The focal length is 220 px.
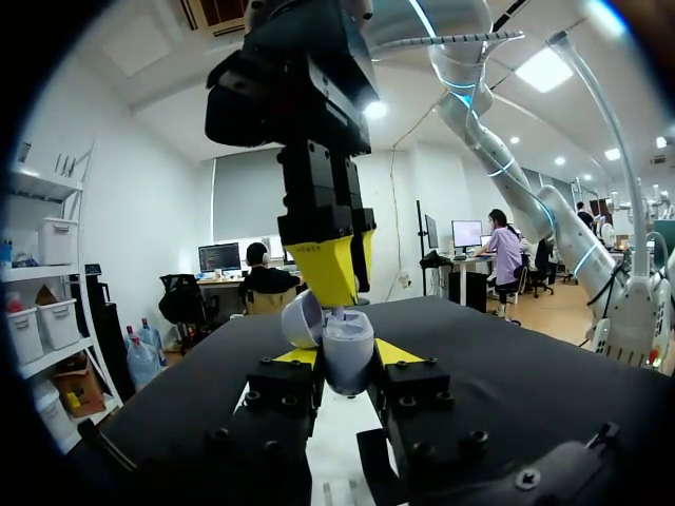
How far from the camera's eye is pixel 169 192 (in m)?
1.979

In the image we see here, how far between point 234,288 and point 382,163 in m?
2.641

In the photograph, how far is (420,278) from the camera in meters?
3.061

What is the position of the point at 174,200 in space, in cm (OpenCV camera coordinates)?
(-217.2, -70.8, 209.9)

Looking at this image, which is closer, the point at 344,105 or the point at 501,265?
the point at 344,105

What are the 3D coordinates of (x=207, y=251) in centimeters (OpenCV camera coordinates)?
(-179.6, -7.4, 243.9)

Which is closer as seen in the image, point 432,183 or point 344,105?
point 344,105

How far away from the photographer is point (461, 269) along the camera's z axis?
2.231 m

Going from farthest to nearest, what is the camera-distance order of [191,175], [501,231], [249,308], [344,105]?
1. [191,175]
2. [501,231]
3. [249,308]
4. [344,105]

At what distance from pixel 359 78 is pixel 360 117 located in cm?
2.9

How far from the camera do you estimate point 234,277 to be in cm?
230.1

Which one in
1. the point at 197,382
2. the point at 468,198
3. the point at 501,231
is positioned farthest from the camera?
the point at 468,198

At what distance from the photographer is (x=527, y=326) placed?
1.577 meters

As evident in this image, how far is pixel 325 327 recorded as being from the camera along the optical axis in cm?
10.3

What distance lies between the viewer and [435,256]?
2.167 m

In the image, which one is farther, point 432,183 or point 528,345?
point 432,183

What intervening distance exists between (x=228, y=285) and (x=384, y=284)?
6.537 ft

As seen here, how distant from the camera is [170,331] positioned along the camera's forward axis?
1.837 m

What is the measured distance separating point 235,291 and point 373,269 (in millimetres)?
1843

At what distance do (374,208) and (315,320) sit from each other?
300.1 centimetres

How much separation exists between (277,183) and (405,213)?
1.828 meters

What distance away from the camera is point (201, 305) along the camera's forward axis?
171.5 centimetres

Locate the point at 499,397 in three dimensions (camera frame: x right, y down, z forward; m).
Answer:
(0.172, 0.159, 0.169)
